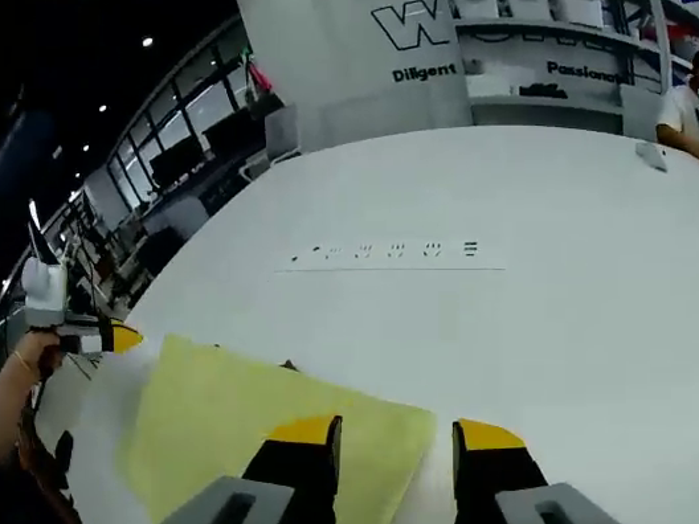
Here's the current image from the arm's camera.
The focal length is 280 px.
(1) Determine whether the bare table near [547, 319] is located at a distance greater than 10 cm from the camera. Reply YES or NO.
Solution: YES
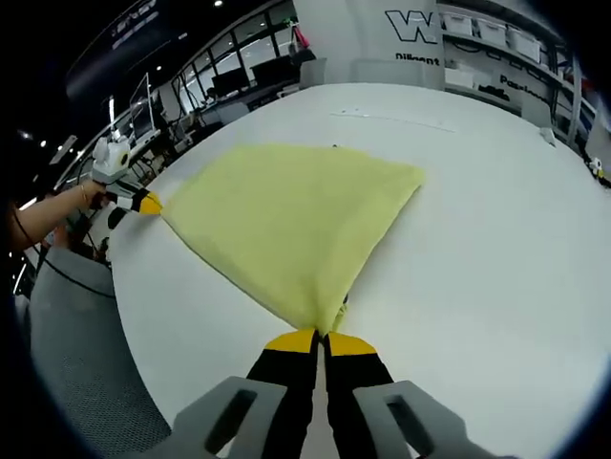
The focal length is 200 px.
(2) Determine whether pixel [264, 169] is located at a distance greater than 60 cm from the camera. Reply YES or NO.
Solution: NO
